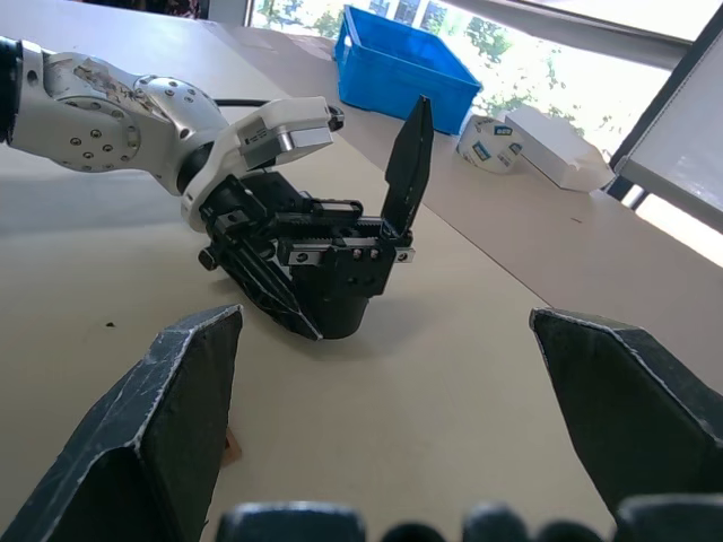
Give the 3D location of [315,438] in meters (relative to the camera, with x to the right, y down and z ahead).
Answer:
(-0.024, 0.086, 0.224)

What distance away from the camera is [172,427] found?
65mm

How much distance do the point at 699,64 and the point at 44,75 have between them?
85.6 cm

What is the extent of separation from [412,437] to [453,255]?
19.5 cm

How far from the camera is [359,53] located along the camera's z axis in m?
0.555

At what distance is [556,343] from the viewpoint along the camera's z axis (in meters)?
0.093

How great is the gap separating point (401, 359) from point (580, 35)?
2.962 ft

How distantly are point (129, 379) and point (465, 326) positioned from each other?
11.08 inches

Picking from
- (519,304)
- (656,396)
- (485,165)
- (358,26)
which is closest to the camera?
(656,396)

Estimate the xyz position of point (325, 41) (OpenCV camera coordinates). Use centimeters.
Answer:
(-6.9, -41.7, 80.7)

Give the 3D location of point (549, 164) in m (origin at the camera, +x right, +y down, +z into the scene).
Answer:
(0.255, -0.144, 0.606)

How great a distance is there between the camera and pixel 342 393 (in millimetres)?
249

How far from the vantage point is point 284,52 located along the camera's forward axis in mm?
697

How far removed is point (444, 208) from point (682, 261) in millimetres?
336

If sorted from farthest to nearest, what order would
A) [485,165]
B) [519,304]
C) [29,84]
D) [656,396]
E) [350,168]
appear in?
[485,165], [350,168], [519,304], [29,84], [656,396]

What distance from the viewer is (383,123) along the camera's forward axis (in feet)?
1.950

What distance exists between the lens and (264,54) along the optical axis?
66.3 centimetres

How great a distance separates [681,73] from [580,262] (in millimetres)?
478

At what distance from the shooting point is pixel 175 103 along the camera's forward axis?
273mm

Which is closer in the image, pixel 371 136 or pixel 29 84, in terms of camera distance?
pixel 29 84

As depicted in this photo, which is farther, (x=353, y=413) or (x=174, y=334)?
(x=353, y=413)

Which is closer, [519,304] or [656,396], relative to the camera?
[656,396]

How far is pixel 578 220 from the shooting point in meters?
0.555
